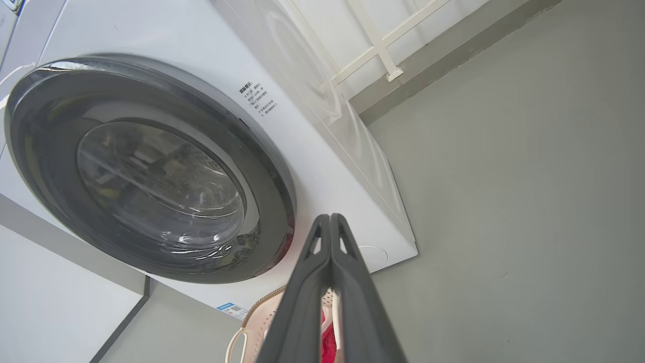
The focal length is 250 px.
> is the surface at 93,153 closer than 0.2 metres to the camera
No.
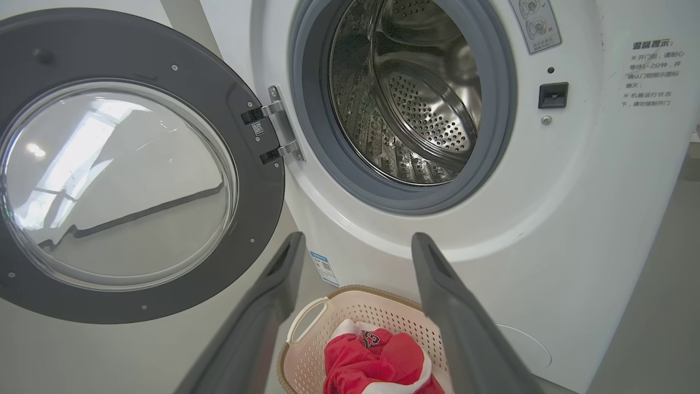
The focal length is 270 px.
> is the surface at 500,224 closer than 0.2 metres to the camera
No.
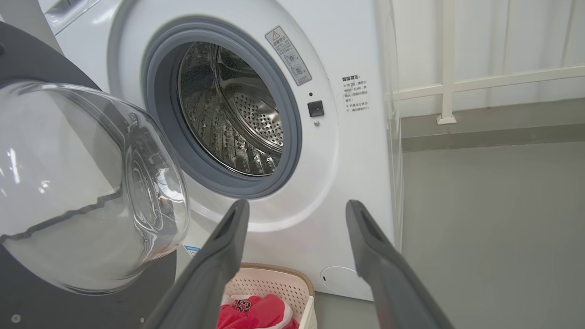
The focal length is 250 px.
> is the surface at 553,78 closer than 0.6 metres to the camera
No.
